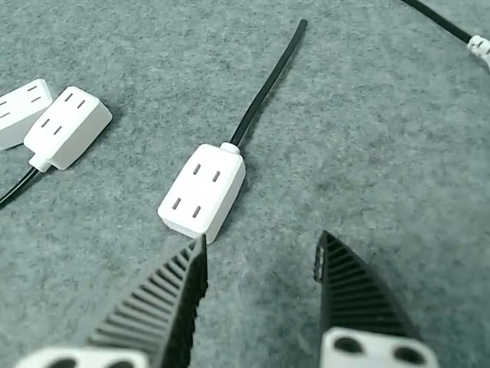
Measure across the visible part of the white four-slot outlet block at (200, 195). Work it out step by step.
Physical span: about 5.3 cm
Edge pixels: (181, 233), (228, 143)
Apparent span = sqrt((228 - 181)^2 + (233 - 143)^2) = 102 px
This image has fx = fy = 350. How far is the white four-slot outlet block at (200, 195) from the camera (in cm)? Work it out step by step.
Depth = focal length * physical span / apparent span = 350 * 5.3 / 102 = 18.2 cm
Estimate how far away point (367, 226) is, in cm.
17.7
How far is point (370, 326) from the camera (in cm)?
8.6
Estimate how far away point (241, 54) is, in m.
0.227
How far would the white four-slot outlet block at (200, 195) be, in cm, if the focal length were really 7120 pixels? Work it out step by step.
Depth = focal length * physical span / apparent span = 7120 * 5.3 / 102 = 370.0 cm
